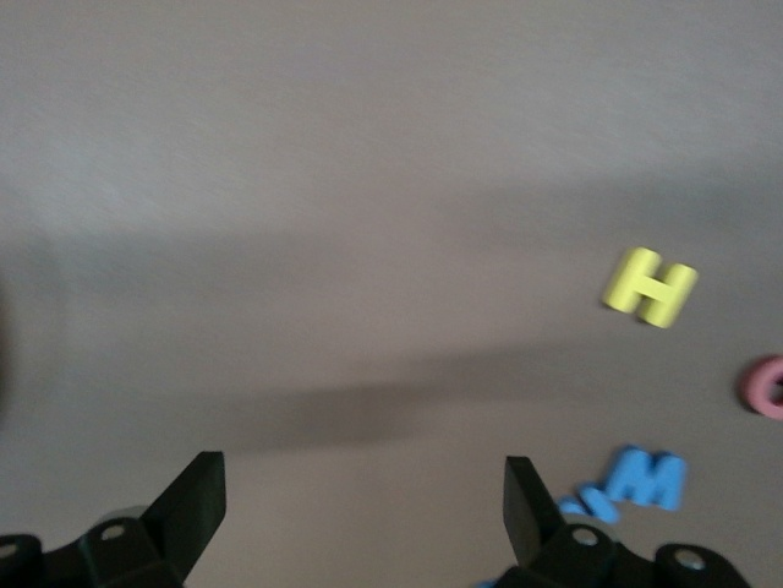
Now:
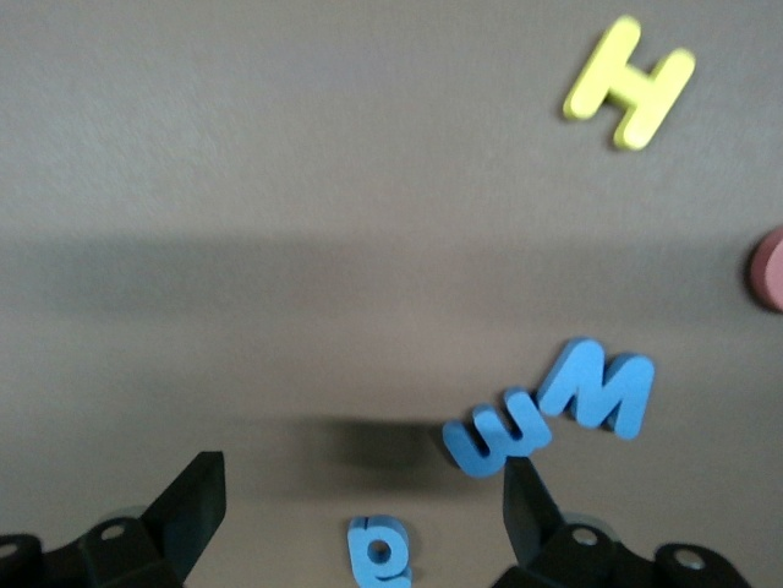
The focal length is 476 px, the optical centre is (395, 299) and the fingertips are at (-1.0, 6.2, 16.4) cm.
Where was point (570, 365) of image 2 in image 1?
[624, 466]
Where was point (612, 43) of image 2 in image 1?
[637, 267]
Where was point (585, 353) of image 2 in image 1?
[635, 458]
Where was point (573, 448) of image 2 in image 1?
[635, 521]
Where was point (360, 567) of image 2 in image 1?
out of view
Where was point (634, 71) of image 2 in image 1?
[653, 278]
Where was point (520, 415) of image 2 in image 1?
[592, 502]
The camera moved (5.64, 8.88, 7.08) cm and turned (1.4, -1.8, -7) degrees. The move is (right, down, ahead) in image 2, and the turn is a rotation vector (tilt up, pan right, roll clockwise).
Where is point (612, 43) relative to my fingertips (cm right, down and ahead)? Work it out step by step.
Same point in image 1: (637, 267)
Lens distortion: small
Corrected for the turn = (637, 267) rotated by (-1.4, 1.8, 7) degrees = (657, 309)
Parallax in y = 309 - 43 = 266 px
Pixels from centre = 309 - 299 = 10 px
Depth = (focal length * move down - pixels from centre * move ahead) / parallax = (476 * 8.88 - 10 * 7.08) / 266 = (4226.88 - 70.8) / 266 = 4156.08 / 266 = 15.6 cm
Right of the camera = (x - centre x) * depth / focal length = (612 - 395) * 15.6 / 476 = 7.1 cm
Down from the camera = (y - centre y) * depth / focal length = (43 - 299) * 15.6 / 476 = -8.4 cm
Offset = (right, down, depth) - fingertips = (7.1, -8.4, 15.6) - (-1.0, 6.2, 16.4) = (8.1, -14.6, -0.8) cm
If I closed now, would that point be between the fingertips? no
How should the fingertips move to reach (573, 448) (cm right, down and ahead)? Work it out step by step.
Same point in image 1: (635, 521)
Lens distortion: small
Corrected for the turn = (635, 521) rotated by (-1.4, 1.8, 7) degrees = (627, 568)
Parallax in y = 568 - 448 = 120 px
Pixels from centre = 568 - 299 = 269 px
Depth = (focal length * move down - pixels from centre * move ahead) / parallax = (476 * 8.88 - 269 * 7.08) / 120 = (4226.88 - 1904.52) / 120 = 2322.36 / 120 = 19.4 cm
Right of the camera = (x - centre x) * depth / focal length = (573 - 395) * 19.4 / 476 = 7.3 cm
Down from the camera = (y - centre y) * depth / focal length = (448 - 299) * 19.4 / 476 = 6.1 cm
Offset = (right, down, depth) - fingertips = (7.3, 6.1, 19.4) - (-1.0, 6.2, 16.4) = (8.3, -0.1, 3.0) cm
If I closed now, would that point be between the fingertips? no
